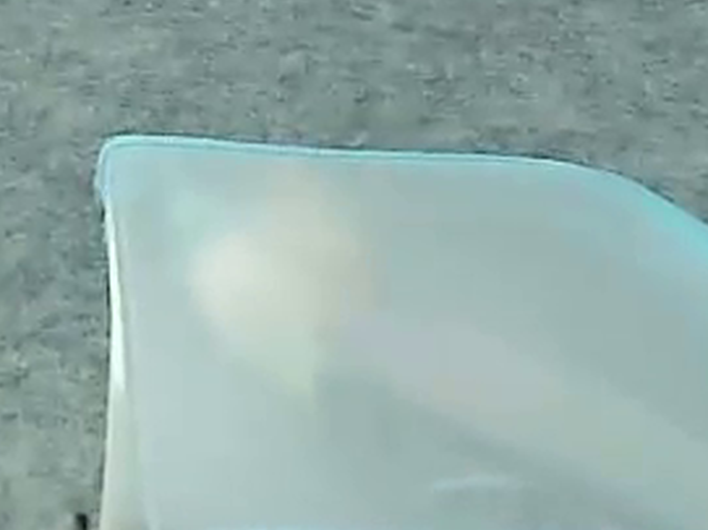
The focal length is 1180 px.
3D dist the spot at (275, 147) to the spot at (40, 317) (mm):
62
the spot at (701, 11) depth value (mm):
318
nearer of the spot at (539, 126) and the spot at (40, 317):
spot at (40, 317)
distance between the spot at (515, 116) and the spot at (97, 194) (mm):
101
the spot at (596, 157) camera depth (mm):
284
